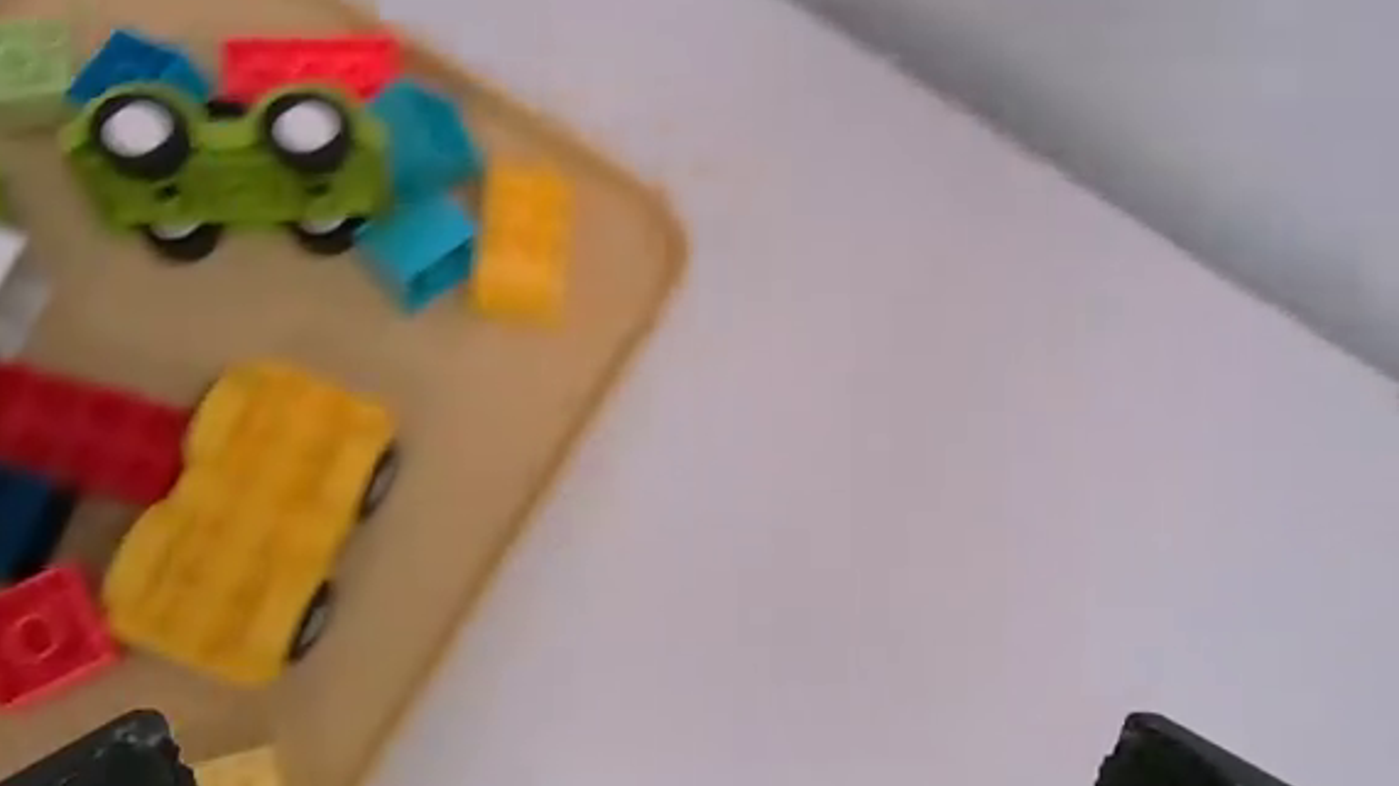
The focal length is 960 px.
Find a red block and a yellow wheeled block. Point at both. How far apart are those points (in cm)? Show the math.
Red block: at (69, 429), depth ≈ 28.8 cm
Yellow wheeled block: at (248, 522), depth ≈ 29.0 cm
Difference in the image plane ≈ 6.1 cm
Depth difference = 29.0 - 28.8 = 0.2 cm
Total distance = √(difference in the image plane² + depth difference²) = √(6.1² + 0.2²) = 6.1 cm
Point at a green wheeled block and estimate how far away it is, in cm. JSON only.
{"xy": [224, 172], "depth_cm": 29.8}
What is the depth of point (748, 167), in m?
0.40
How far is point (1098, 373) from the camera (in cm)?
40.2
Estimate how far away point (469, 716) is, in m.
0.31
